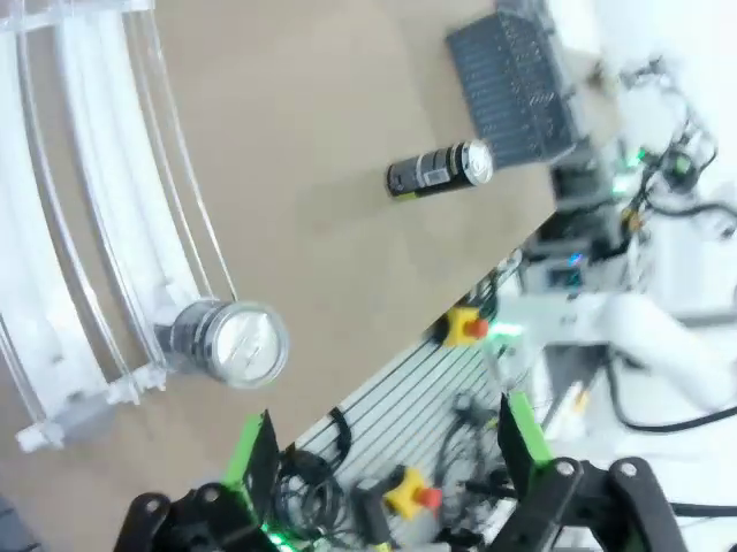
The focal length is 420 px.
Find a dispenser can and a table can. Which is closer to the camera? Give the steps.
Dispenser can: pixel (225, 340), depth ~ 24.3 cm
Table can: pixel (440, 171), depth ~ 49.6 cm
Comparison: 24.3 < 49.6
Closer: dispenser can
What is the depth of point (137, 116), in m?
0.319
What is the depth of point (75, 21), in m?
0.257
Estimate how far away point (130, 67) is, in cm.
31.0
